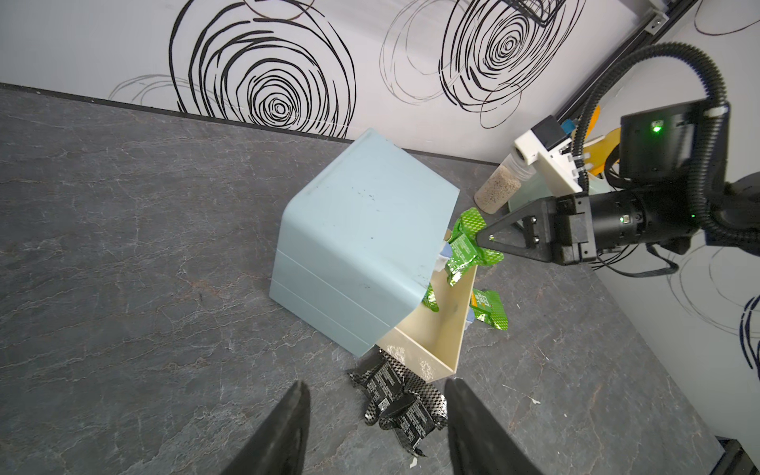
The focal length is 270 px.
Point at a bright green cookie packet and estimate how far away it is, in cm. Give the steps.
Location: (487, 305)
Opposite edges: (488, 323), (490, 290)
Apparent span = √((490 − 488)² + (323 − 290)²) = 33 px
Real span ≈ 5.6 cm
Distance from the camera = focal length × real span ÷ apparent span = 270 × 5.6 ÷ 33 = 45.8 cm
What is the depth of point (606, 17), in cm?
59.2
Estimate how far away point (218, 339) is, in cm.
28.7
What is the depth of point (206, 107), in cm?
47.3
